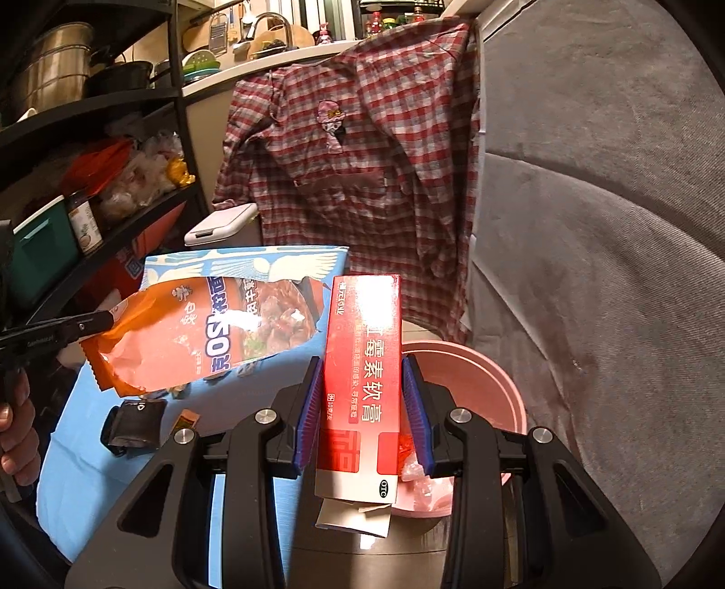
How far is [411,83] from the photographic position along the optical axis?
0.409 meters

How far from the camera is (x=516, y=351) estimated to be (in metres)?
0.324

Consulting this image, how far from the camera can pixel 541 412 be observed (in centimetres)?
24.8

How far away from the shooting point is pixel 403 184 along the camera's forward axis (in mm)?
540

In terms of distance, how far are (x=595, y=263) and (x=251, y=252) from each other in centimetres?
58.1

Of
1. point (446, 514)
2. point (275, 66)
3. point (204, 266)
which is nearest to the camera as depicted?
point (446, 514)

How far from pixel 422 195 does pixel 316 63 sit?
1.583 ft

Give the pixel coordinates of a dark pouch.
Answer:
(132,426)

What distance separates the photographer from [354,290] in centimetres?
13.5

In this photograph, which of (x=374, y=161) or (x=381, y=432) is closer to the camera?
(x=381, y=432)

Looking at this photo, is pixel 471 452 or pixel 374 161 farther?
pixel 374 161

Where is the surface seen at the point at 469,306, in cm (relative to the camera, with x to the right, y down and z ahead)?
(20.4, 1.7, 50.7)

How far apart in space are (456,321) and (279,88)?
2.700ft

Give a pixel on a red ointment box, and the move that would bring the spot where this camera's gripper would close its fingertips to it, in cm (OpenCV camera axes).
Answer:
(365,376), offset (0.0, -0.3, -1.5)

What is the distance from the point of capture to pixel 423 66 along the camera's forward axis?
0.376 metres

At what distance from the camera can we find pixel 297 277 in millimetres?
494

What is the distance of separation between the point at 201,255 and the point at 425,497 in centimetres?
67.7

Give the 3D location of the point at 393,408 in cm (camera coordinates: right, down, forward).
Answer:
(1.2, 4.5, 10.6)

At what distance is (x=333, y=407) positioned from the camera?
0.109 meters

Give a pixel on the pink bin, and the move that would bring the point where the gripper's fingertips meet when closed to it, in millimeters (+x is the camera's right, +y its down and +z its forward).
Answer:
[480,376], offset (170, 78, 237)
